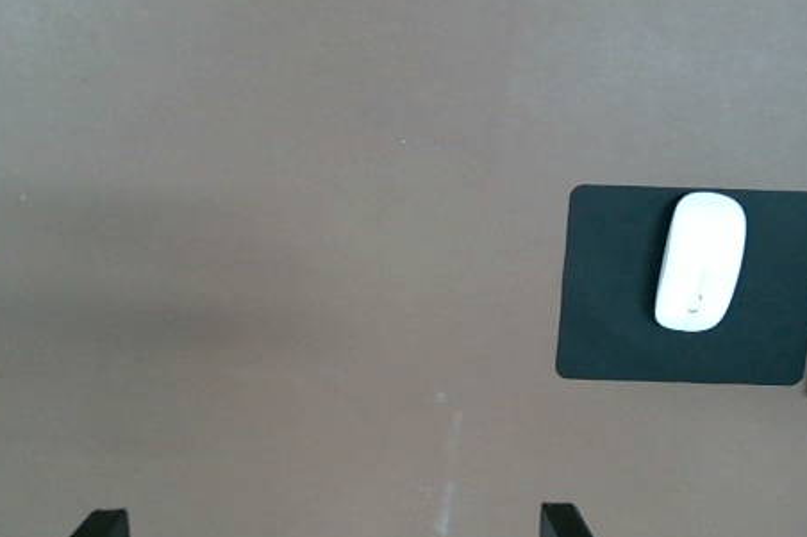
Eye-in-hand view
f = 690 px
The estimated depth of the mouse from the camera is 21.1 in.
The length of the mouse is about 4.3 in.
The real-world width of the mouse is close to 2.4 in.
